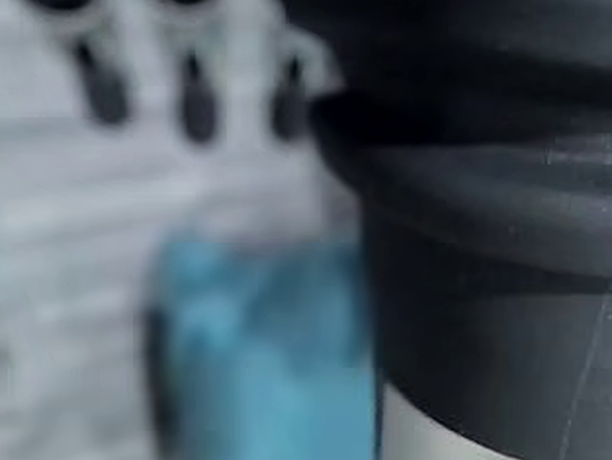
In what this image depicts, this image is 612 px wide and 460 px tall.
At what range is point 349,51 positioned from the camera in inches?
3.16

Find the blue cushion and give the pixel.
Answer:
[278,427]

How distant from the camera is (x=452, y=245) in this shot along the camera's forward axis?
82mm

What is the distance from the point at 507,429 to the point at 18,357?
1.875 ft

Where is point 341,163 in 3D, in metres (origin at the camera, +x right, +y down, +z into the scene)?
(0.005, -0.009, 0.086)

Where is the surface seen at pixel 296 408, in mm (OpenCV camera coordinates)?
(-8, 138, 469)

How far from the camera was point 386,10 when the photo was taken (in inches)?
2.90

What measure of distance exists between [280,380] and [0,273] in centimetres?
29.8

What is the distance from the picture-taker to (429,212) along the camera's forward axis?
7.7cm

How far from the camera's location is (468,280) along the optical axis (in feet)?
0.275

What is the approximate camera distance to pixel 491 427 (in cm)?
9.1

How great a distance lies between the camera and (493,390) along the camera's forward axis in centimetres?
8.9

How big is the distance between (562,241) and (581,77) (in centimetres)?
1.8

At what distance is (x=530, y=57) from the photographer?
67 millimetres
